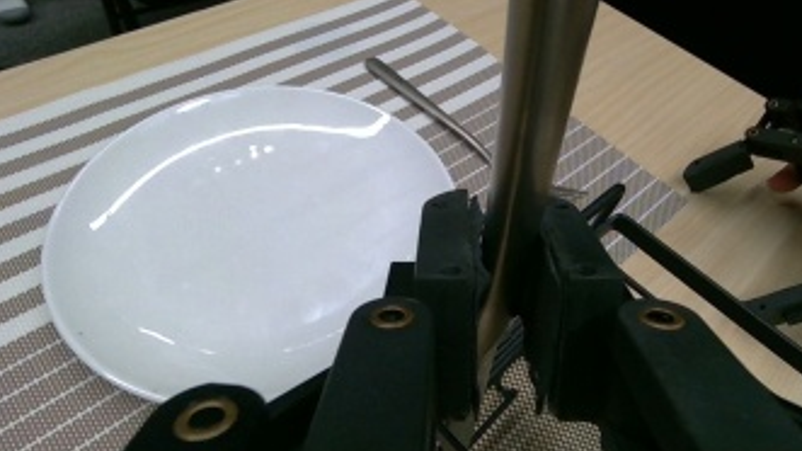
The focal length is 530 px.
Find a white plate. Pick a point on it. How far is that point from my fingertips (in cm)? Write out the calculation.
Where the fingertips would meet: pixel (497, 246), depth ≈ 11.4 cm
White plate: pixel (236, 217), depth ≈ 28.2 cm
Ahead = object depth − fingertip depth = 28.2 − 11.4 = 16.8 cm
Right of the fingertips ≈ -12.6 cm
Down from the fingertips ≈ -0.4 cm
Distance = √(ahead² + right² + down²) = √(16.8² + (-12.6)² + (-0.4)²) = 21.0 cm
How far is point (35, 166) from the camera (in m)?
0.293
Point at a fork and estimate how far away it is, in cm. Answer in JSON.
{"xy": [384, 71], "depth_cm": 37.4}
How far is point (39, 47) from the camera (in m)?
1.279
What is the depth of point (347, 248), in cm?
27.8
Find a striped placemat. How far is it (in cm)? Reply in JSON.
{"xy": [39, 423], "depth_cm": 21.4}
